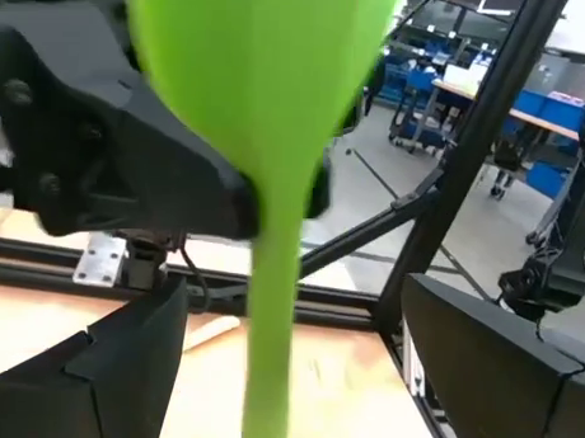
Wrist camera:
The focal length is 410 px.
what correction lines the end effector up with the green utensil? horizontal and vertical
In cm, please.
left 0.9 and up 5.8
